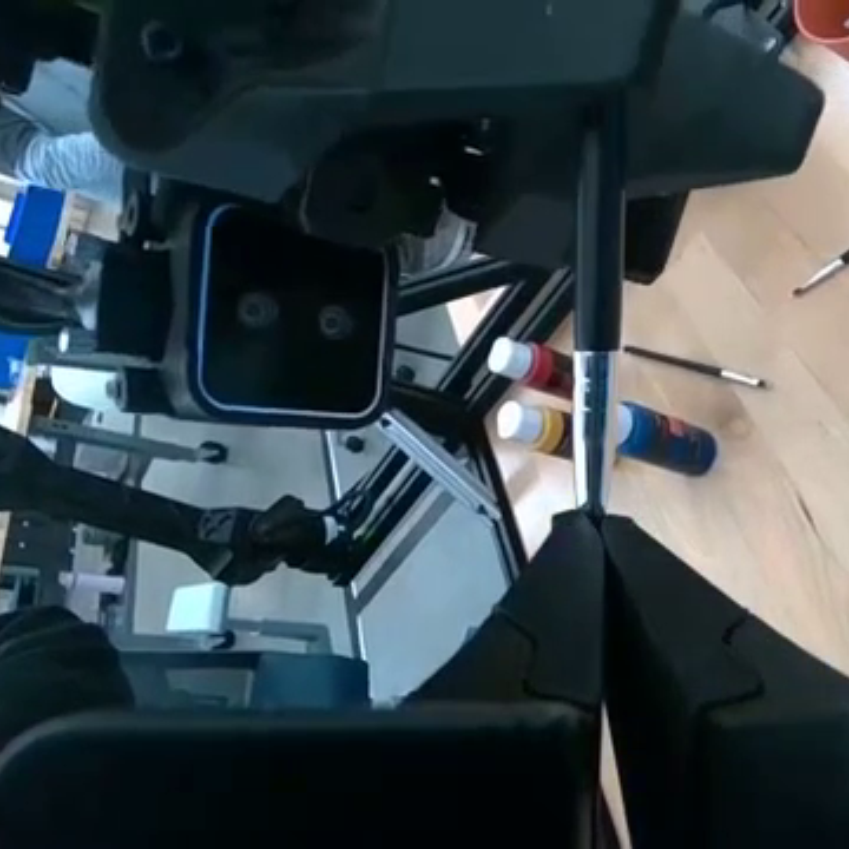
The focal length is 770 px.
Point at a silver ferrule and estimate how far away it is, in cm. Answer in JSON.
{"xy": [593, 362], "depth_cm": 10.2}
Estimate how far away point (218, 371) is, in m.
0.158
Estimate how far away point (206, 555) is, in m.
0.771
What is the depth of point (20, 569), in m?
3.533
